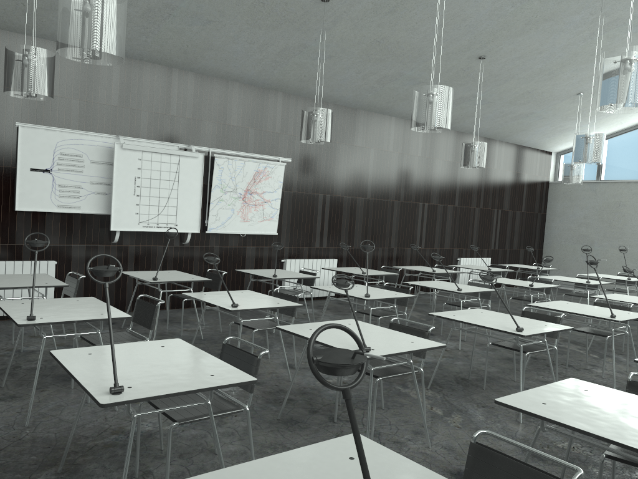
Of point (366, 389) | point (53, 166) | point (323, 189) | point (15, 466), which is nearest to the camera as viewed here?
point (15, 466)

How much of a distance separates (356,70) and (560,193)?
7395 mm

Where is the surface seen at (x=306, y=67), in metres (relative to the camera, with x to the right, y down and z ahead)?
(-0.17, -2.43, 7.82)

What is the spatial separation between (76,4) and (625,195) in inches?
474

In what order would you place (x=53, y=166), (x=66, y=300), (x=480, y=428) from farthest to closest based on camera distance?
(x=53, y=166), (x=66, y=300), (x=480, y=428)

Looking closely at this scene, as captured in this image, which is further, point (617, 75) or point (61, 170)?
point (61, 170)

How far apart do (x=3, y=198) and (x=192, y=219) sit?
2.22 metres

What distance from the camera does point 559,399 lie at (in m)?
2.50

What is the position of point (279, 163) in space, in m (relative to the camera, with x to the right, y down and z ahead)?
(-0.59, -1.15, 8.29)

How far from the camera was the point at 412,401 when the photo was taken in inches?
172

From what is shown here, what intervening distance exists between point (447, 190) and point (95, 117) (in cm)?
681

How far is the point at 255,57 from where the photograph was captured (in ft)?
24.3

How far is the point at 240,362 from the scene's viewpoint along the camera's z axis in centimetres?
298

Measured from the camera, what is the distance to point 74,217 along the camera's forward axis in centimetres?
671

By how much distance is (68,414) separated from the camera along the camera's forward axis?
370 cm

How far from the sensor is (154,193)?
23.2ft

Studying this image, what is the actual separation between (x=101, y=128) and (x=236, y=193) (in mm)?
1994

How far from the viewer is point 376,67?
26.5ft

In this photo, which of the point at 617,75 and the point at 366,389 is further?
the point at 366,389

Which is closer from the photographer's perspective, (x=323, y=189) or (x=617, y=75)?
(x=617, y=75)

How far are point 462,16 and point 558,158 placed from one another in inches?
300

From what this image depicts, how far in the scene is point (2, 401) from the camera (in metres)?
3.86

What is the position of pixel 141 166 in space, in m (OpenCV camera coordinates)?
(-2.24, -0.92, 6.95)
